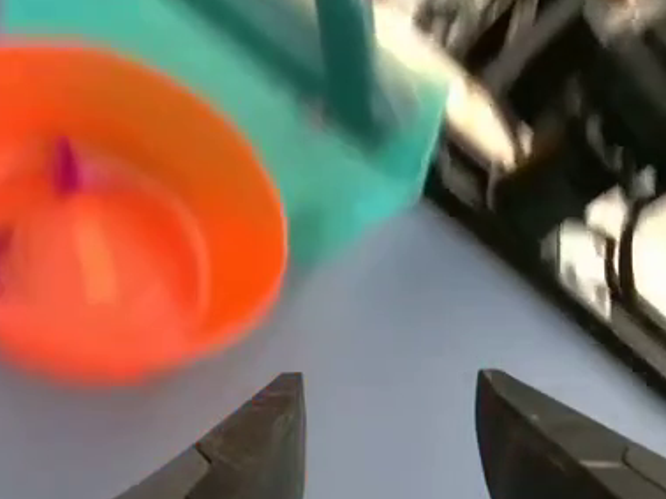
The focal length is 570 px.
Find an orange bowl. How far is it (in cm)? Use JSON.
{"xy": [143, 267], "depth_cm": 21.7}
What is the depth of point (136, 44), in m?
0.22
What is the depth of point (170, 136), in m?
0.22
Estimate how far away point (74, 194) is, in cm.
21.3
